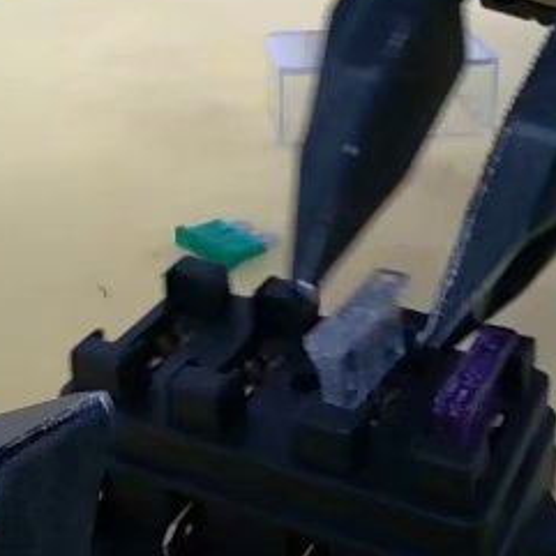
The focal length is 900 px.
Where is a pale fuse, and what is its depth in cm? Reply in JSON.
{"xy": [356, 337], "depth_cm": 12.1}
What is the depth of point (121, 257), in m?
0.226
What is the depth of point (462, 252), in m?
0.122
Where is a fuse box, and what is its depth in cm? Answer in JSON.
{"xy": [331, 499], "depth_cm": 11.8}
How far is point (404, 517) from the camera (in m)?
0.114
